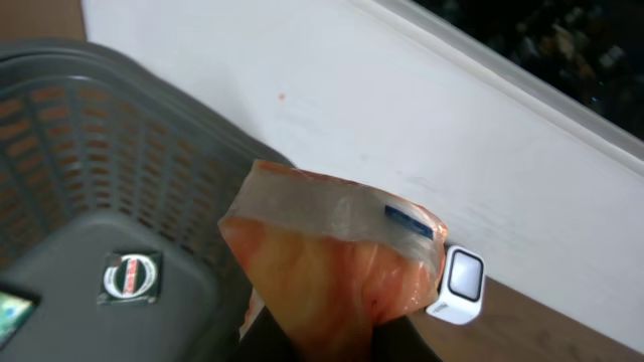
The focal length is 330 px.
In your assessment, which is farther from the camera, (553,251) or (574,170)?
(553,251)

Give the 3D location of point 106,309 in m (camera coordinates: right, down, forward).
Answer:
(-0.267, 0.157, 0.395)

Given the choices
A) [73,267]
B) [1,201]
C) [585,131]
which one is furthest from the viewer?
[585,131]

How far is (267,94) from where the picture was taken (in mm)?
543

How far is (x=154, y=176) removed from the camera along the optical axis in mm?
380

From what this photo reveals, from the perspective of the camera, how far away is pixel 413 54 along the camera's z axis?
435 millimetres

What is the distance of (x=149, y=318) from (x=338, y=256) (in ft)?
1.433

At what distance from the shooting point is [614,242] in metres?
0.566

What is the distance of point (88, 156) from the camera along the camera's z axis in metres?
0.376

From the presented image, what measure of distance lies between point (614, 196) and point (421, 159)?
0.298m

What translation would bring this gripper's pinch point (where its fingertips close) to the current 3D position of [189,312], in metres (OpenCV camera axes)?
(-0.177, 0.139, 0.334)

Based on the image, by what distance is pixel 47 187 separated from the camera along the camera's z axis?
1.191 ft

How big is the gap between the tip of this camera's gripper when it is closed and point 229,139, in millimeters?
241

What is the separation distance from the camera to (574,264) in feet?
2.061

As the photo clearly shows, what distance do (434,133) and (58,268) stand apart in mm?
540

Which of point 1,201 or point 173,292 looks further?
point 173,292

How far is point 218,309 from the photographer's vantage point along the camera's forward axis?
44.3 cm

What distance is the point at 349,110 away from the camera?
1.712 ft

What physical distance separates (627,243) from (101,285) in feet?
2.669

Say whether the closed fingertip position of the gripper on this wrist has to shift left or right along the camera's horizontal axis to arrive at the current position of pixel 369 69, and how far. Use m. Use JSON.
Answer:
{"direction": "right", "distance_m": 0.066}

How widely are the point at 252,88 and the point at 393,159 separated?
26.6 centimetres

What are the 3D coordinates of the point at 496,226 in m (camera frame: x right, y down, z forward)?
(0.321, 0.085, 0.607)

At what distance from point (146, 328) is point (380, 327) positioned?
43.4 centimetres

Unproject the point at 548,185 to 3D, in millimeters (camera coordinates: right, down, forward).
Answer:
(357, 7, 516)

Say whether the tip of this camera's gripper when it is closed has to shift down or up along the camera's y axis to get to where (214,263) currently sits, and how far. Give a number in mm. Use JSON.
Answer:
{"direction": "down", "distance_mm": 80}

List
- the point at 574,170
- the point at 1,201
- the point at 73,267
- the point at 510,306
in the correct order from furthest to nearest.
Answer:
the point at 510,306, the point at 574,170, the point at 73,267, the point at 1,201

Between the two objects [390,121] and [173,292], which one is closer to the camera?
[173,292]
